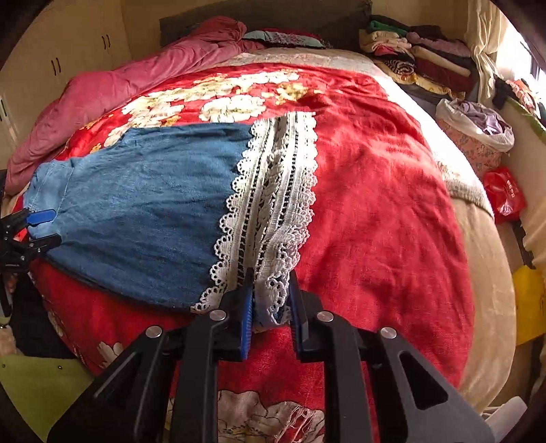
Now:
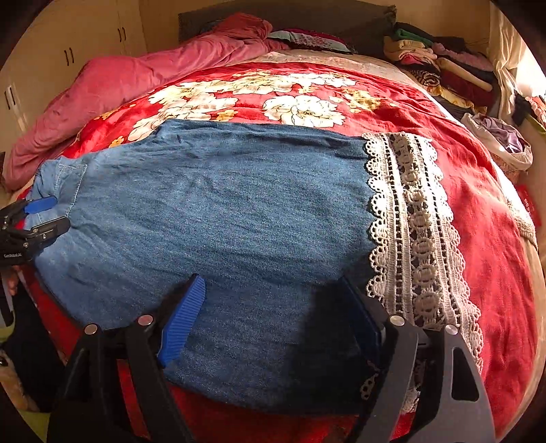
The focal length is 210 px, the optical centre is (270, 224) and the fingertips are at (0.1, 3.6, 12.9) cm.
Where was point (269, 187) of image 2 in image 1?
[174, 165]
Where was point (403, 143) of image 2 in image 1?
[284, 121]
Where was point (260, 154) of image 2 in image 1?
[178, 146]
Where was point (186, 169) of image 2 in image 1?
[133, 163]
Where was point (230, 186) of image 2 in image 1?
[153, 168]
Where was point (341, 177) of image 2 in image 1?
[223, 152]
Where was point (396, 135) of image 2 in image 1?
[282, 116]
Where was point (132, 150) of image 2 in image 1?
[105, 154]
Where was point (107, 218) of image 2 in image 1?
[85, 200]
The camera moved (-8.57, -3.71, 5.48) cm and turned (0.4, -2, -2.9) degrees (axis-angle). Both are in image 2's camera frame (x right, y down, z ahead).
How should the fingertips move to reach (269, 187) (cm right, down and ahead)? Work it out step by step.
In image 1: (174, 165)
Lens distortion: too large to triangulate
Depth by eye ≈ 13.9 cm
Right of the camera = (x - centre x) * depth / focal length = (269 - 270) * 13.9 / 210 = -0.1 cm
Down from the camera = (y - centre y) * depth / focal length = (187 - 224) * 13.9 / 210 = -2.4 cm
From the fingertips = (right, down, depth) - fingertips = (-0.1, -2.4, 13.9) - (0.1, 3.6, 12.9) = (-0.2, -6.0, 1.0) cm
Is that point where the fingertips would close? no
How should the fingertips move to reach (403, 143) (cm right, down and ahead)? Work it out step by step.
In image 1: (284, 121)
Lens distortion: too large to triangulate
Depth by eye ≈ 14.4 cm
Right of the camera ≈ 11.4 cm
Down from the camera ≈ -6.9 cm
From the fingertips = (right, down, depth) - fingertips = (11.4, -6.9, 14.4) - (0.1, 3.6, 12.9) = (11.3, -10.5, 1.5) cm
Is that point where the fingertips would close? no
